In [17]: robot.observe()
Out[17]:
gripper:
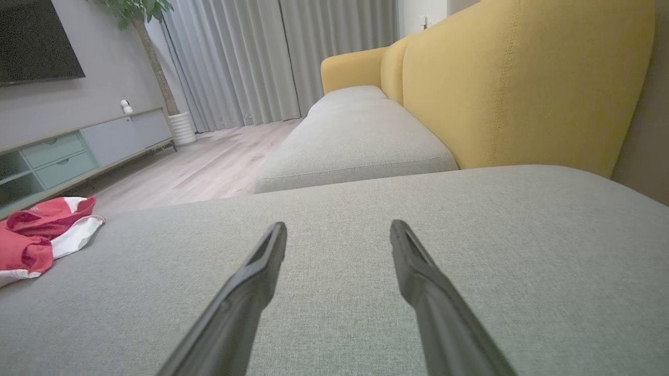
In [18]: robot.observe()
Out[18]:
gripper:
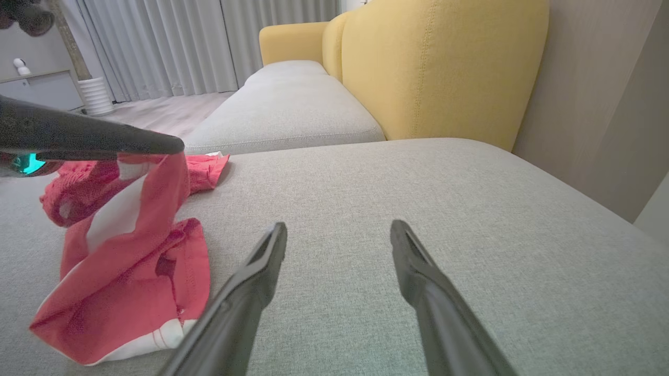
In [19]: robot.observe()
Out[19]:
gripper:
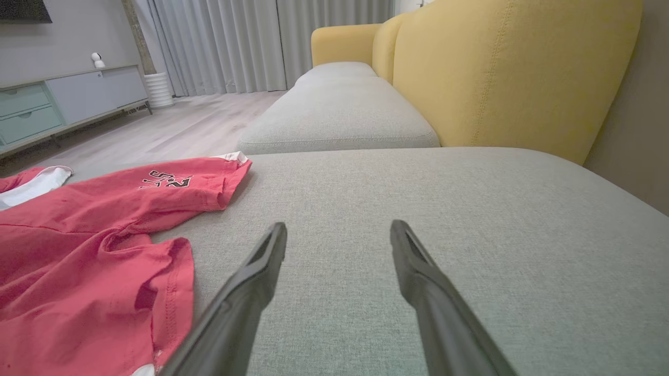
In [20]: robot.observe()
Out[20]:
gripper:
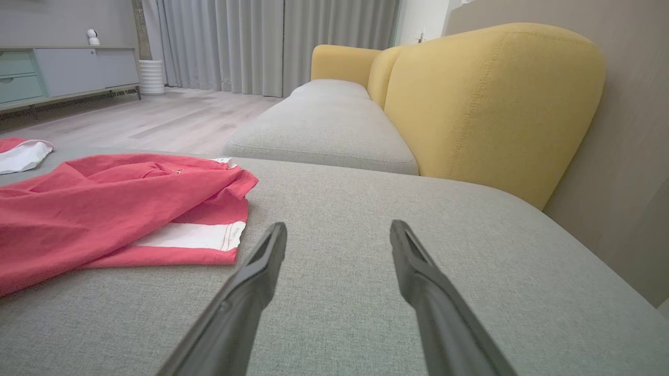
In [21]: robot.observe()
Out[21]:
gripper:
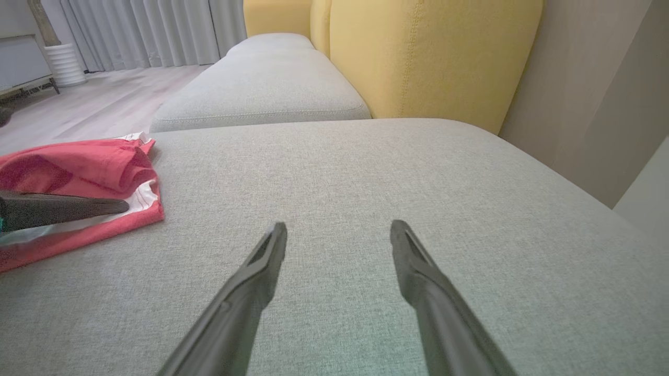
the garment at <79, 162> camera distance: 0.22 meters.
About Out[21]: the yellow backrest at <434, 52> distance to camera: 0.52 meters.
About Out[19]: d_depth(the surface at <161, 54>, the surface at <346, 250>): 3.13 meters.
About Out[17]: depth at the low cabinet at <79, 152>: 1.91 meters.
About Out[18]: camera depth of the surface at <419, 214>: 0.28 meters.
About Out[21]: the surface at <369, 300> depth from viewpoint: 0.17 meters.
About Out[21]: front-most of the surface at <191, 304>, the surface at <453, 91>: The surface at <191, 304>.
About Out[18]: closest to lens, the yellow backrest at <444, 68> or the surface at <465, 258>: The surface at <465, 258>.
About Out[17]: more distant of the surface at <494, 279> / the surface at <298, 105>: The surface at <298, 105>.
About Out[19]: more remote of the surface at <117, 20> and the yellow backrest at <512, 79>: The surface at <117, 20>.
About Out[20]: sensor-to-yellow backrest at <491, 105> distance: 0.55 meters.
